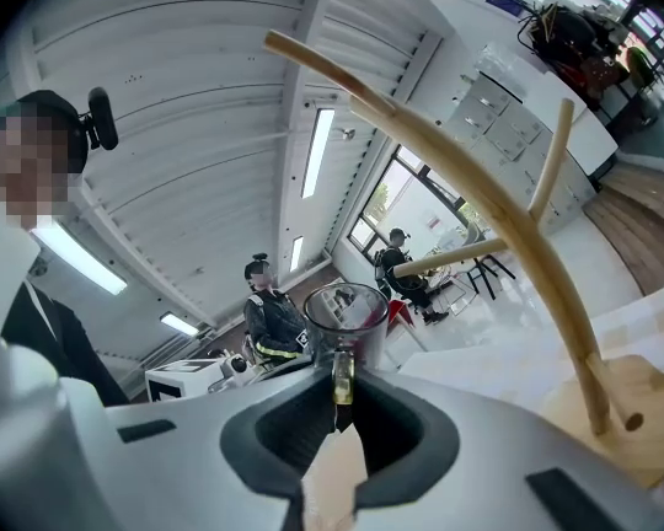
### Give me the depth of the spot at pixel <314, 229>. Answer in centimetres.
That's 441.4 cm.

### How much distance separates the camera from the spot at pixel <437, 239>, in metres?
I'd estimate 2.804 m.

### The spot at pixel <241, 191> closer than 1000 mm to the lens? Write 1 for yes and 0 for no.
0

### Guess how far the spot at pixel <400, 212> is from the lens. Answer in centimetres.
Roughly 381.4 cm from the viewpoint.

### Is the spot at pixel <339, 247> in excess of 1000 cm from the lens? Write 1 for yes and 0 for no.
0

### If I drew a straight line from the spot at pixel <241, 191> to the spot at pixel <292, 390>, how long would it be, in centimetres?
Looks like 258.8 cm.

